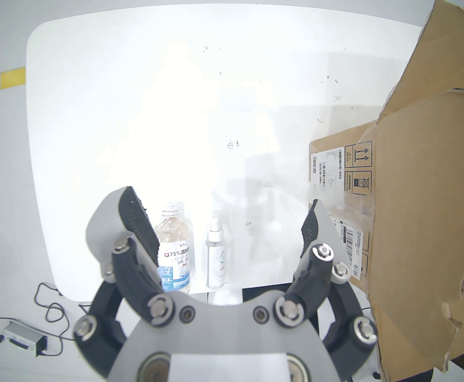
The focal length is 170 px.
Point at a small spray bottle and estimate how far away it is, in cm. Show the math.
Location: (215, 258)
Opposite edges: (215, 211), (217, 289)
Size in pixels = sqrt((217 - 215)^2 + (289 - 211)^2) = 78 px
Real size ≈ 15.4 cm
Distance from the camera = focal length * real size / size in pixels = 170 * 15.4 / 78 = 33.6 cm
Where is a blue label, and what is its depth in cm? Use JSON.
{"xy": [173, 249], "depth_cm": 30.1}
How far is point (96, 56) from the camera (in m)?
0.31
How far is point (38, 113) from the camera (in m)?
0.31
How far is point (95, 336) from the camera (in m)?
0.06
